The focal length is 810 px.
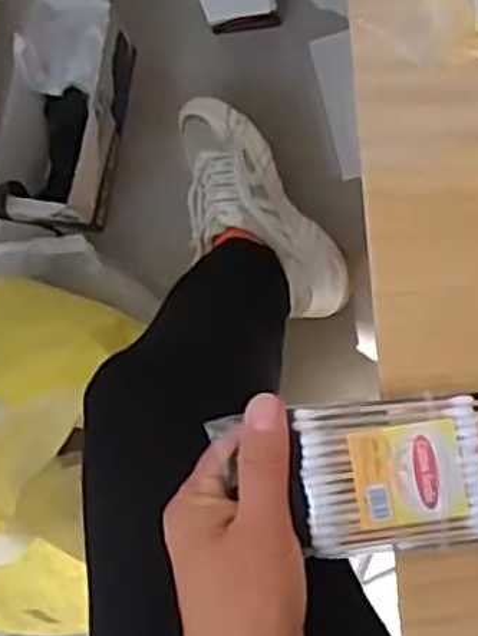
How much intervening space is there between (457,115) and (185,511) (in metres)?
0.20

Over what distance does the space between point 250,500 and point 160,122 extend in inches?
28.63

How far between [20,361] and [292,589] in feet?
1.29

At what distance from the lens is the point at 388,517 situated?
0.31 metres

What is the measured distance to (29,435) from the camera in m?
0.68

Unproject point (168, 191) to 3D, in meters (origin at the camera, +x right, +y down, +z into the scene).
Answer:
(-0.080, -0.144, 0.954)

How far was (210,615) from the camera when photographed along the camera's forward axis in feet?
0.98

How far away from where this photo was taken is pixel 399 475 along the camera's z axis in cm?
31.4

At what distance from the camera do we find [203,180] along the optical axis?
2.727 feet

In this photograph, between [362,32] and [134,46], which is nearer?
[362,32]

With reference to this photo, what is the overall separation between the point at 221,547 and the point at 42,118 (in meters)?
0.72

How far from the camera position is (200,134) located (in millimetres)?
865

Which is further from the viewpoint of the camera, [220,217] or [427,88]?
[220,217]

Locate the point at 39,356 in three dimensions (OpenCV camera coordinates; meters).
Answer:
(-0.154, 0.031, 0.636)

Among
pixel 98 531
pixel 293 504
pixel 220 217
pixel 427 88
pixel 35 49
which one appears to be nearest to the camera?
pixel 293 504

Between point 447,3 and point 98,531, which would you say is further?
point 98,531

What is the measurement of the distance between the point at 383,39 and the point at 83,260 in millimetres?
548

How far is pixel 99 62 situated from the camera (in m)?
0.86

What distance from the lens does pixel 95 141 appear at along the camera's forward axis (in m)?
0.85

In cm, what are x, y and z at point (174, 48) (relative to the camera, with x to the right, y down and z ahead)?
(-7.3, -30.6, 95.7)

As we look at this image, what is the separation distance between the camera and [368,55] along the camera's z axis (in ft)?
1.19

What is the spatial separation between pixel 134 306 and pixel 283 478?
1.880 feet

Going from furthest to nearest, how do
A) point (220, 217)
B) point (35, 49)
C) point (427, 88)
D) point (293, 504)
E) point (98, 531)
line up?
point (35, 49), point (220, 217), point (98, 531), point (427, 88), point (293, 504)
